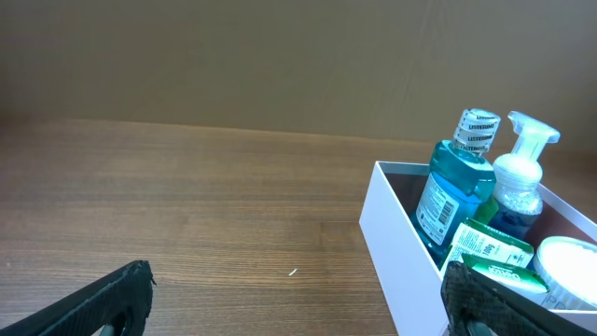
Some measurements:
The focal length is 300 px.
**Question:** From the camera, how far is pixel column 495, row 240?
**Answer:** ~25.4 centimetres

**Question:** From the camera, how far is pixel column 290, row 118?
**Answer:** ~61.0 centimetres

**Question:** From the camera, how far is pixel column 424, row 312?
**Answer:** ~22.3 centimetres

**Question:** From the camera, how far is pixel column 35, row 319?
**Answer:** ~6.0 centimetres

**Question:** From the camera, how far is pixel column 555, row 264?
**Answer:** ~24.8 centimetres

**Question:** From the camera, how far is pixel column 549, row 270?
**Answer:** ~24.3 centimetres

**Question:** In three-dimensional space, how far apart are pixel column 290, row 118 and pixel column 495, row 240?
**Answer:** ~43.2 centimetres

